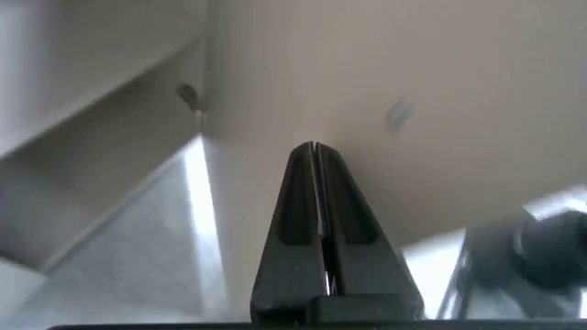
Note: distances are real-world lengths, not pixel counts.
[INFO] the spot at column 534, row 276 / the spot at column 100, row 285 distance: 71.3 cm
[INFO] the spot at column 531, row 273 range from camera: 33.9 cm
[INFO] less depth (the spot at column 100, row 285 vs the spot at column 490, row 268): the spot at column 490, row 268
[INFO] the spot at column 142, row 258 depth from viewpoint: 63.8 cm
[INFO] the spot at column 534, row 276 camera range: 33.7 cm
[INFO] camera depth of the spot at column 168, row 275: 64.4 cm
